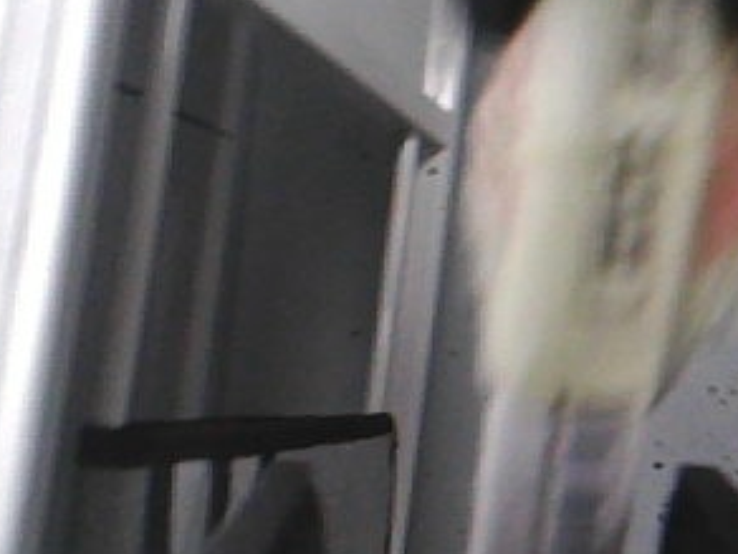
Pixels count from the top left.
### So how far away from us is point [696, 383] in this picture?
100.5 cm

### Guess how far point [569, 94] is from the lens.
9.3 cm

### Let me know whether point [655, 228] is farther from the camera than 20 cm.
no

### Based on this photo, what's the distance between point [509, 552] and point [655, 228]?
3.4 cm

